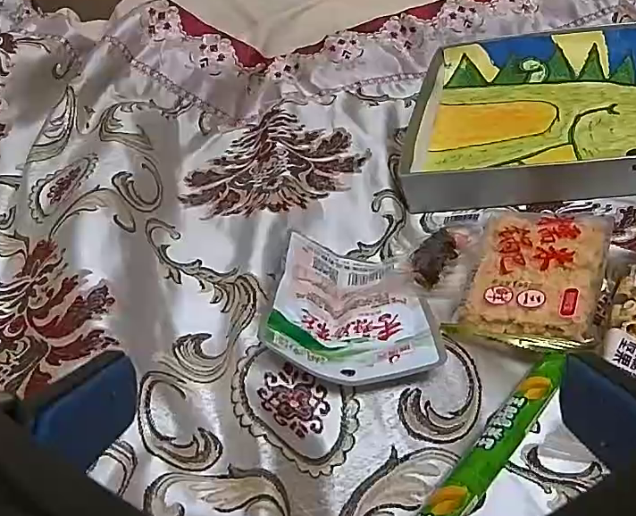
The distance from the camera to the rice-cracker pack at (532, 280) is 36.0 centimetres.
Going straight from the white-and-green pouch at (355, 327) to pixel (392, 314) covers 2.2 centimetres.
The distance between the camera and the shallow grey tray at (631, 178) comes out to 42.7 centimetres.
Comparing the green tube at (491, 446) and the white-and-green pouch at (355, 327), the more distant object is the white-and-green pouch.
